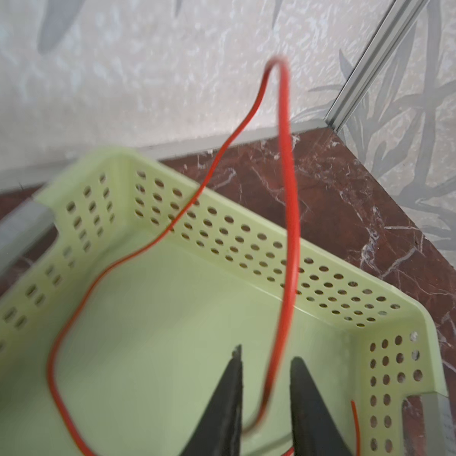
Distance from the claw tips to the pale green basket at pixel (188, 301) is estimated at 14.8 cm.
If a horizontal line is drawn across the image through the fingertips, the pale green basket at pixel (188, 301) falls above it.
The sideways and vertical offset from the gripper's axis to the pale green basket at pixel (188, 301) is 6.7 cm left and 6.8 cm down.
